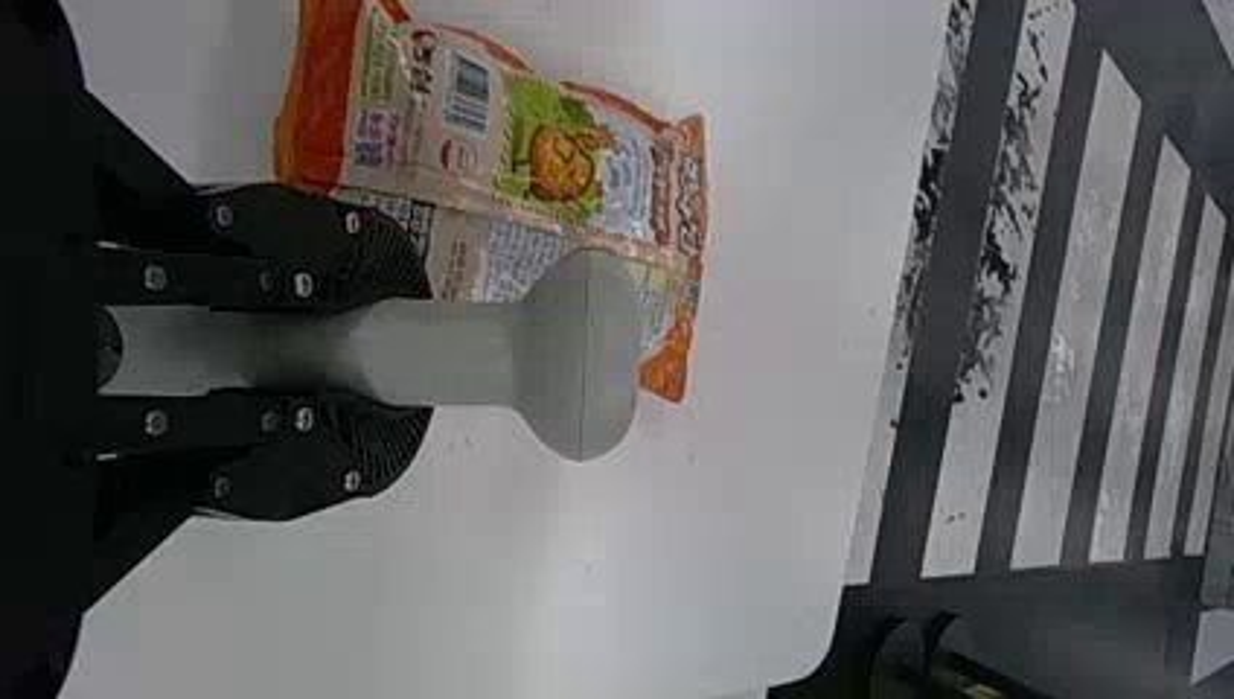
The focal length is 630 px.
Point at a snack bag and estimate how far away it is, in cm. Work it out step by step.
Pixel: (519, 167)
Edges: (287, 104), (699, 264)
Size in the image = √((699 - 287)² + (264 - 104)²) = 442 px
True size ≈ 21.0 cm
Distance = focal length × true size / size in the image = 630 × 21.0 / 442 = 29.9 cm
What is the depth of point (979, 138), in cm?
212.4
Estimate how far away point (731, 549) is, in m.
0.471
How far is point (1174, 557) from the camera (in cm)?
414.9
